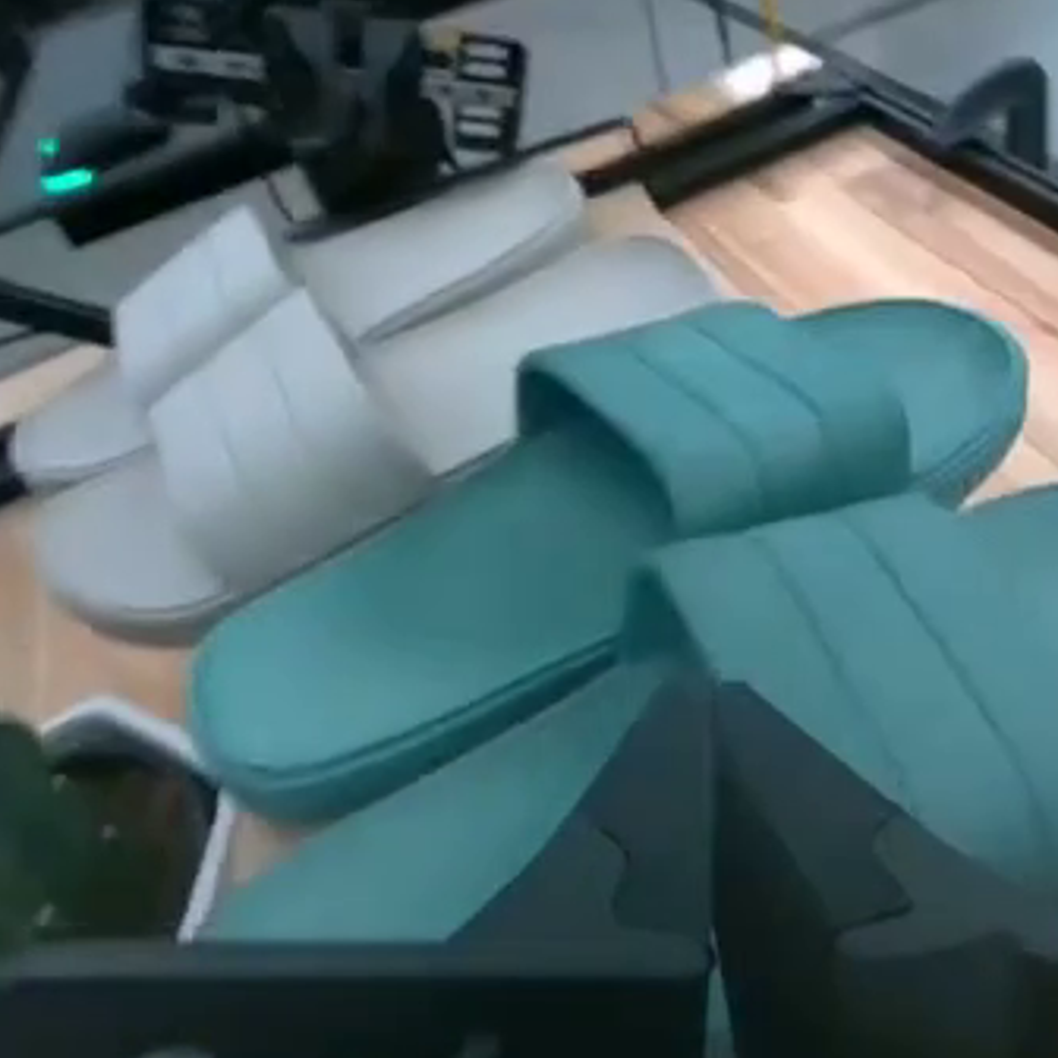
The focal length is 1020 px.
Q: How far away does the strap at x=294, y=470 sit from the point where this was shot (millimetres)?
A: I'd estimate 316 mm.
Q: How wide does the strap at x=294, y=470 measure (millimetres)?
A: That'd be about 72 mm.
